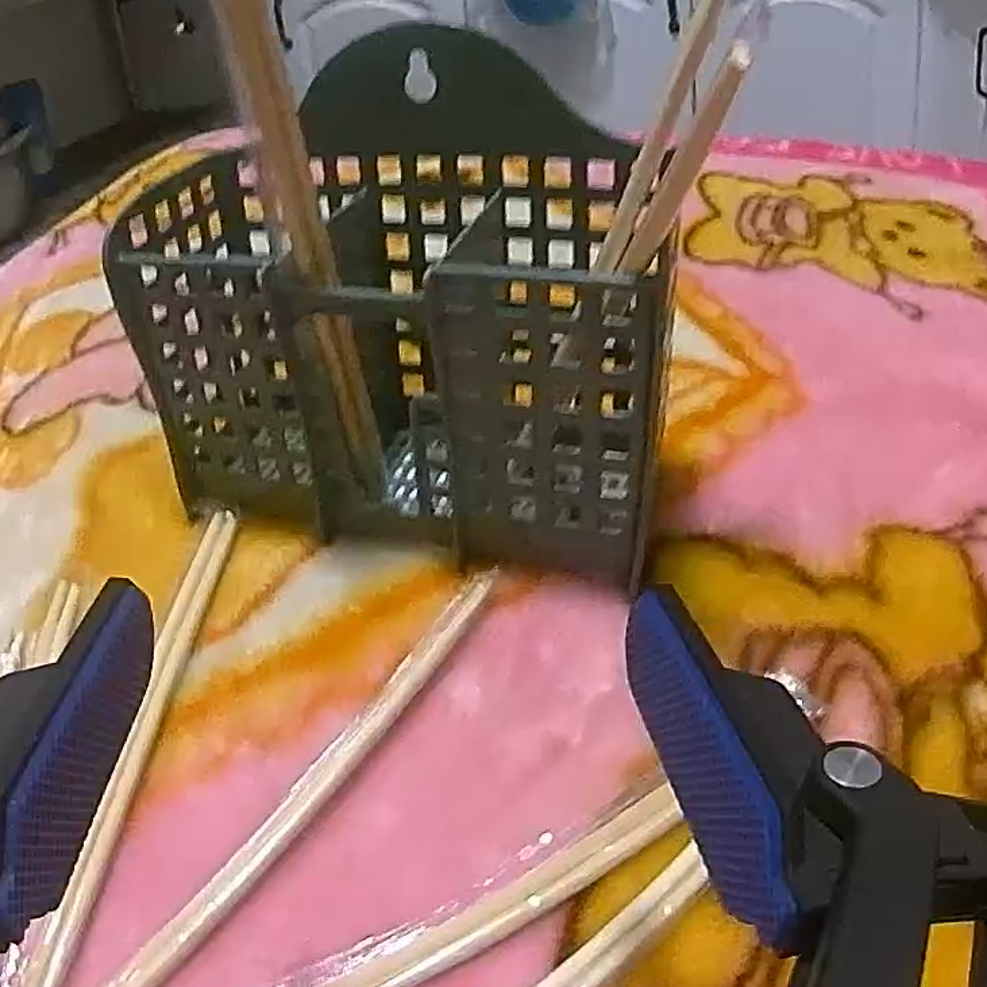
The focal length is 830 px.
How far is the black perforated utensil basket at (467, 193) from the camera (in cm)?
27.8
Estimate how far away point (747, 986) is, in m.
0.137
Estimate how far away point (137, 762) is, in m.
0.212
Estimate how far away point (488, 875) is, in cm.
17.5
